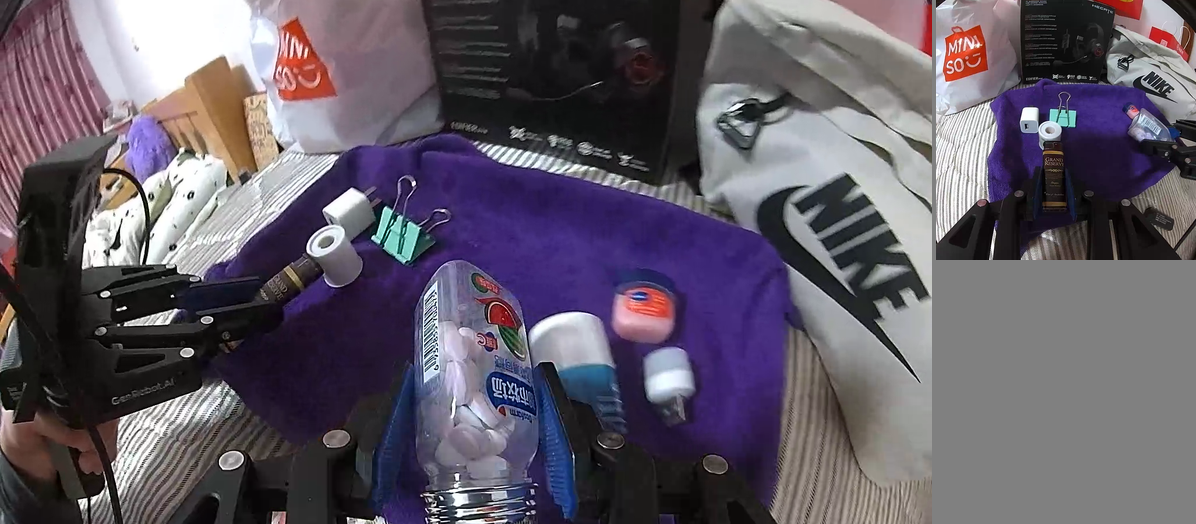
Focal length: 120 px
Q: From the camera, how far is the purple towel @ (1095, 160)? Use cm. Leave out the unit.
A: 16
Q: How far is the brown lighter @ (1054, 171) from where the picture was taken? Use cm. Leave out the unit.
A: 11
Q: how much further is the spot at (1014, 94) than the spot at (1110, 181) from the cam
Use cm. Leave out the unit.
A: 5
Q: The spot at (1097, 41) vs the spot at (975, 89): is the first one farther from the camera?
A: Yes.
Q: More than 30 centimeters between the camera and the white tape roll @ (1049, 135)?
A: No.
